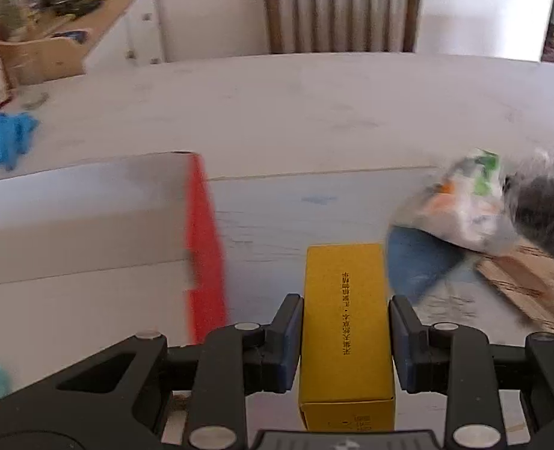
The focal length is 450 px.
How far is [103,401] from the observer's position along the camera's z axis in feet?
0.24

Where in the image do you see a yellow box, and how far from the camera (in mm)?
[345, 314], 144 mm

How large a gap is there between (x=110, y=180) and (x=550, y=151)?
0.48 meters

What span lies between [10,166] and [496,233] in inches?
22.82

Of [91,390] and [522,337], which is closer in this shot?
[91,390]

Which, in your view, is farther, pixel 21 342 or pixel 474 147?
pixel 474 147

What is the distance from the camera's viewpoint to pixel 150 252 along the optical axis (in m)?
0.38

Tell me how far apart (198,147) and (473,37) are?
119.6 cm

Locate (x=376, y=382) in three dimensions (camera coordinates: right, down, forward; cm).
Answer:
(2.8, 4.7, 12.4)

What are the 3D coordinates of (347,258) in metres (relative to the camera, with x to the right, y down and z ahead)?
(0.025, 0.012, 0.160)

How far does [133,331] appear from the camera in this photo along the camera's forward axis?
33.9 centimetres

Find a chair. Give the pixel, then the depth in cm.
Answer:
(343, 5), 117.6 cm

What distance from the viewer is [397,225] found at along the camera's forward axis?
0.40 meters

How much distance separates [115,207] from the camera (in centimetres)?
34.7

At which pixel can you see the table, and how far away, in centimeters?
(350, 110), 55.2 centimeters

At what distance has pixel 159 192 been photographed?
34.2 centimetres

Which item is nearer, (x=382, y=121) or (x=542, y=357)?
(x=542, y=357)

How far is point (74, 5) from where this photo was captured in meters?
0.91

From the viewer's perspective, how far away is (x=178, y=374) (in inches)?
3.85

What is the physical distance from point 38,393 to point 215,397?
3.4cm
